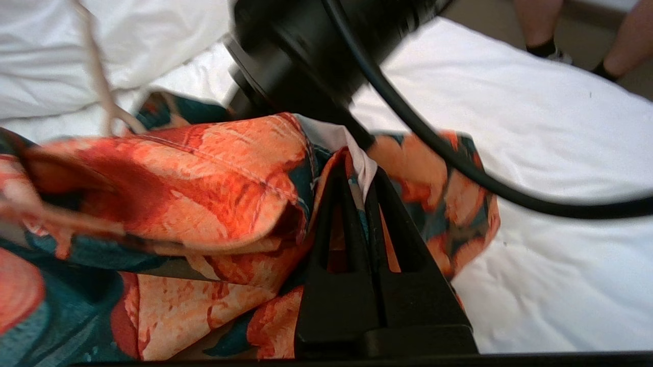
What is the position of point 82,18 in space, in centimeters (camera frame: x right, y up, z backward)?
(-51.1, 35.7, -68.7)

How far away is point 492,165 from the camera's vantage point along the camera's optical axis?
461 mm

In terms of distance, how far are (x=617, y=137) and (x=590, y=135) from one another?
29mm

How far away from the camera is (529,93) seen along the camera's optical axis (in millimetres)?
515

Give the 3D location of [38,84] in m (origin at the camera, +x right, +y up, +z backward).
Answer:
(-0.655, 0.238, -0.747)

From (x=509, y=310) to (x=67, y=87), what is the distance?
0.953 meters

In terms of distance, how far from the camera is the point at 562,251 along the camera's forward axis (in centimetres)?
38.1

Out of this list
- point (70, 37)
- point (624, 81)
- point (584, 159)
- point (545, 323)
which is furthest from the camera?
point (624, 81)

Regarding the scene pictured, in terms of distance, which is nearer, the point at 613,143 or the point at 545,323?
the point at 545,323

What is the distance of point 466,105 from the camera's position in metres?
0.529

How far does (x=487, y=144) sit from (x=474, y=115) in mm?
59

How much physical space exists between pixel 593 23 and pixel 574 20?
0.058 m

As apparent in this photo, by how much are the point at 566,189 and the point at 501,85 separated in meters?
0.206

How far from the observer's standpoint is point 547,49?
1.121m

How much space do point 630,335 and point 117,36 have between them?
979 millimetres

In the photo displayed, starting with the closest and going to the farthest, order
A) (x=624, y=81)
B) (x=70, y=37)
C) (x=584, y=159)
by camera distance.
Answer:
(x=584, y=159) < (x=70, y=37) < (x=624, y=81)

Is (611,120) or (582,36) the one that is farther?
(582,36)

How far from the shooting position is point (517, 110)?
0.501 m

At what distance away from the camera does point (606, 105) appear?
473mm

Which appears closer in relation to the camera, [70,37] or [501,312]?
[501,312]

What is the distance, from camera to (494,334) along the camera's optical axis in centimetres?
35.1

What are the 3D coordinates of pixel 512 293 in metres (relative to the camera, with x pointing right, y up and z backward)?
(0.205, -0.116, -0.369)

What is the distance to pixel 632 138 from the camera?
0.436 meters
